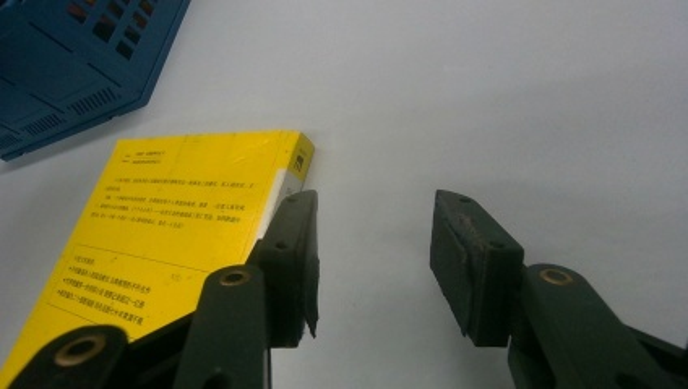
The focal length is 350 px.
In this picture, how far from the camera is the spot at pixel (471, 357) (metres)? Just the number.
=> 0.106
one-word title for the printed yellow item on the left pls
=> Book
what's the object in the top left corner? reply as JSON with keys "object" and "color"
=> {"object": "basket", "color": "blue"}
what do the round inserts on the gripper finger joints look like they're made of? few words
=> brass-colored metal
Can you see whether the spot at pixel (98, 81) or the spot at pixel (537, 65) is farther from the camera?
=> spot at pixel (98, 81)
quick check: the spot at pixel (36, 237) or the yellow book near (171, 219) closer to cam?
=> yellow book near (171, 219)
